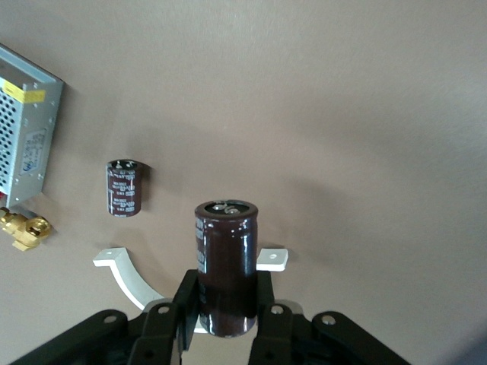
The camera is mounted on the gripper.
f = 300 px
In the horizontal range covered by the white curved bracket and the electrolytic capacitor, is the electrolytic capacitor at the left or right end?
A. right
B. left

A

Advising a photographer using on-camera flash on two matching objects: which risks being overexposed, the white curved bracket or the electrolytic capacitor?
A. the electrolytic capacitor
B. the white curved bracket

A

If this photo were rotated 90 degrees clockwise, would the white curved bracket be above or below the electrolytic capacitor?
A. below
B. above

B

